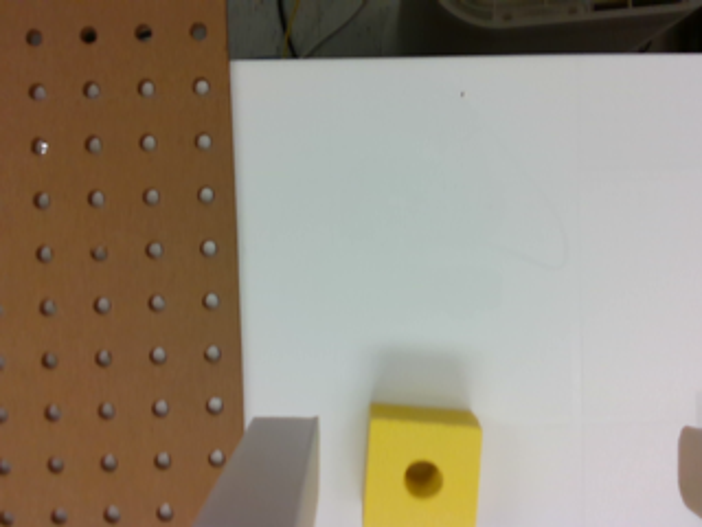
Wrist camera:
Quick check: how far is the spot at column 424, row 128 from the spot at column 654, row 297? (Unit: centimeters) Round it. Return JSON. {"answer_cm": 13}
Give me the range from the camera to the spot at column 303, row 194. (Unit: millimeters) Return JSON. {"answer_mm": 318}
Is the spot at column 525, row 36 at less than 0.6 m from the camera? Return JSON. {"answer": false}
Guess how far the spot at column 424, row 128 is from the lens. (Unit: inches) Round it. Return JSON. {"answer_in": 13}
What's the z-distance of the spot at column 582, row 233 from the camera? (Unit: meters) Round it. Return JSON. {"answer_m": 0.32}
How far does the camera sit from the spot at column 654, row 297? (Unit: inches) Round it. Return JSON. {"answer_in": 12}
